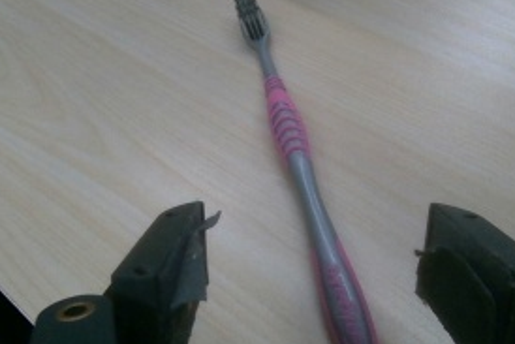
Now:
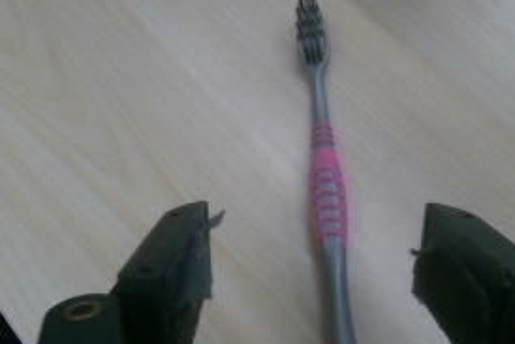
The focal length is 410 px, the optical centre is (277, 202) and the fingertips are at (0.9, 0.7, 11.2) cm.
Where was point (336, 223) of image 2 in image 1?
[299, 147]
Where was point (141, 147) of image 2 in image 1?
[117, 127]
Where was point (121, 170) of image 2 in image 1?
[100, 148]
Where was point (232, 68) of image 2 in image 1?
[188, 57]
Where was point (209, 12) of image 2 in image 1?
[163, 23]
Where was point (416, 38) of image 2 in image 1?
[342, 13]
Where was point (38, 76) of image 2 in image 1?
[20, 92]
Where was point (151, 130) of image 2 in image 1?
[124, 113]
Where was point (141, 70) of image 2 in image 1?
[110, 72]
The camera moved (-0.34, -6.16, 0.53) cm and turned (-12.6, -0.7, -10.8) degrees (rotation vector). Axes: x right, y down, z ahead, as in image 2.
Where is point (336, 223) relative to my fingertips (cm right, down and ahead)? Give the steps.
Match in image 1: (299, 147)
Lens distortion: small
Without the rotation = (299, 147) rotated by (12.6, 0.7, 10.8) degrees = (325, 57)
Parallax in y = 57 - 223 = -166 px
Pixels from centre = 57 - 202 = -145 px
Depth = (focal length · move down - pixels from centre · move ahead) / parallax = (410 · (-6.16) - (-145) · 0.53) / (-166) = (-2525.6 - (-76.85)) / (-166) = -2448.75 / (-166) = 14.8 cm
Right of the camera = (x - centre x) · depth / focal length = (336 - 277) · 14.8 / 410 = 2.1 cm
Down from the camera = (y - centre y) · depth / focal length = (223 - 202) · 14.8 / 410 = 0.8 cm
From the fingertips = (right, down, depth) - fingertips = (2.1, 0.8, 14.8) - (0.9, 0.7, 11.2) = (1.2, 0.1, 3.6) cm
Is that point where the fingertips would close? no
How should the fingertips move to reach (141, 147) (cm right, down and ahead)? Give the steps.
Match in image 1: (117, 127)
Lens distortion: small
Without the rotation = (117, 127) rotated by (12.6, 0.7, 10.8) degrees = (138, -2)
Parallax in y = -2 - 147 = -149 px
Pixels from centre = -2 - 202 = -204 px
Depth = (focal length · move down - pixels from centre · move ahead) / parallax = (410 · (-6.16) - (-204) · 0.53) / (-149) = (-2525.6 - (-108.12)) / (-149) = -2417.48 / (-149) = 16.2 cm
Right of the camera = (x - centre x) · depth / focal length = (141 - 277) · 16.2 / 410 = -5.4 cm
Down from the camera = (y - centre y) · depth / focal length = (147 - 202) · 16.2 / 410 = -2.2 cm
From the fingertips = (right, down, depth) - fingertips = (-5.4, -2.2, 16.2) - (0.9, 0.7, 11.2) = (-6.3, -2.9, 5.0) cm
Is that point where the fingertips would close? no
